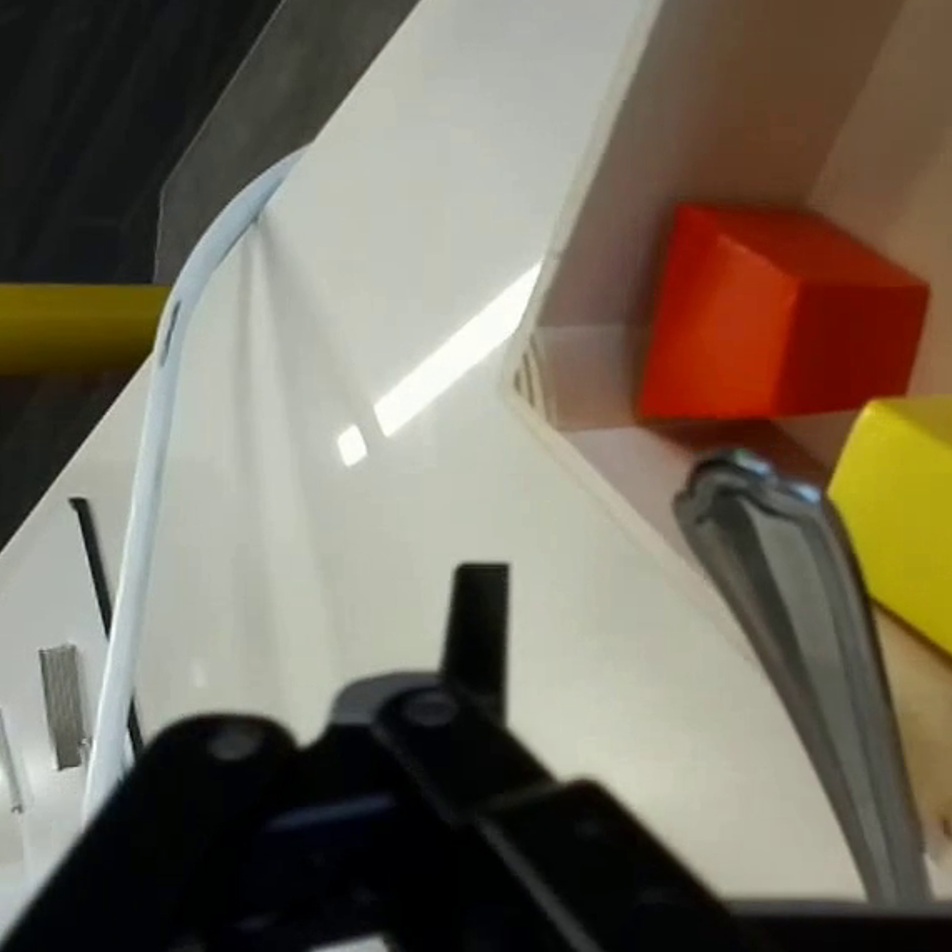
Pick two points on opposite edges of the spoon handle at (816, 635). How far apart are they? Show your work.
True size ≈ 5.9 cm
Edge pixels: (722, 452), (922, 843)
Size in the image = sqrt((922 - 722)^2 + (843 - 452)^2) = 439 px
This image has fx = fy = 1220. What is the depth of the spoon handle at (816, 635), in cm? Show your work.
Depth = focal length * true size / size in the image = 1220 * 5.9 / 439 = 16.4 cm
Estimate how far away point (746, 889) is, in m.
0.279
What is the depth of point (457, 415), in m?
0.350
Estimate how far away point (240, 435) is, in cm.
45.9
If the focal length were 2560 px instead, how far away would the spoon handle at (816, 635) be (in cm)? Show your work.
Depth = focal length * true size / size in the image = 2560 * 5.9 / 439 = 34.4 cm
